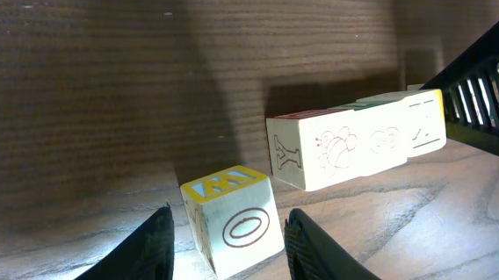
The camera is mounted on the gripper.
A crop window starts centred on the image; to move it farther from the cream airplane-pictured cube near (423, 101), should it slide right or left?
left
On which side of the cream airplane-pictured cube near (423, 101), right or left as the camera sees it, should a brace go so it doesn't tip when the gripper pushes it sideways?
right
If the screen darkens row by row starting at the top, which of the yellow block near (220, 183) or the cream airplane-pictured cube near (423, 101) goes dark first?
the cream airplane-pictured cube
